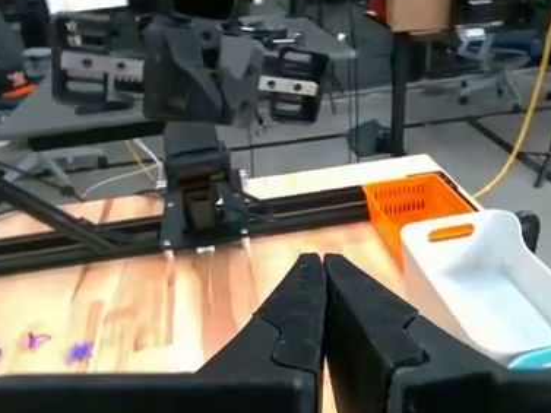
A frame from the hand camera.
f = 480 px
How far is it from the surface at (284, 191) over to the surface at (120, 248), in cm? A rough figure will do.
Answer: ~28 cm
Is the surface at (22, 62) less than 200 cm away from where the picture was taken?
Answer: No
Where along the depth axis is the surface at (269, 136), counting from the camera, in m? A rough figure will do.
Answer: 3.16 m, roughly.
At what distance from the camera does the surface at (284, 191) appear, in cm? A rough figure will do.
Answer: 79 cm or so.
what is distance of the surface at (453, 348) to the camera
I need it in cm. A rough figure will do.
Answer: 6 cm or so.
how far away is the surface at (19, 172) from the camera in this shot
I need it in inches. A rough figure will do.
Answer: About 114 in.
